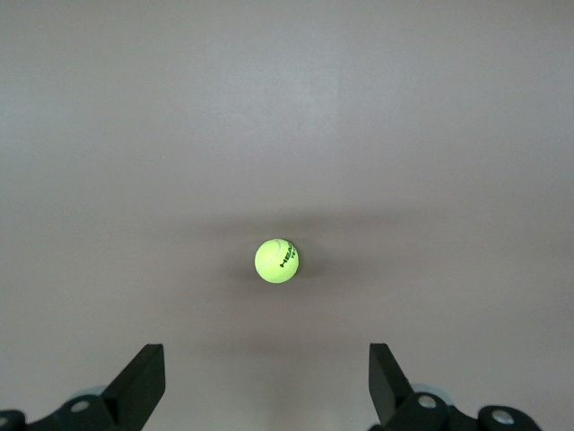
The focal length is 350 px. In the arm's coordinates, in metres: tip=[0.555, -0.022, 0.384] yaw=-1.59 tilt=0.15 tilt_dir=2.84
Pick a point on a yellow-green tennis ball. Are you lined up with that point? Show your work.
Yellow-green tennis ball: at (275, 256)
Where the gripper would land: (293, 202)
Offset right in the picture ~ -0.022 m
Offset up in the picture ~ -0.059 m
Picture right, in the arm's axes = (cos(yaw), sin(yaw)) = (cos(-1.59), sin(-1.59)) = (-0.019, -1.000)
Picture up, in the arm's axes = (-sin(yaw), cos(yaw)) = (1.000, -0.019)
Move = offset right * picture right + offset up * picture up = -0.022 * (-0.019, -1.000) + (-0.059) * (1.000, -0.019) = (-0.059, 0.023) m
Target = tip + move = (0.555, -0.022) + (-0.059, 0.023) = (0.496, 0.001) m
Distance to move = sqrt((-0.059)**2 + 0.023**2) = 0.063 m
Lined up (within 0.02 m)? 0.063 >= 0.02, so no
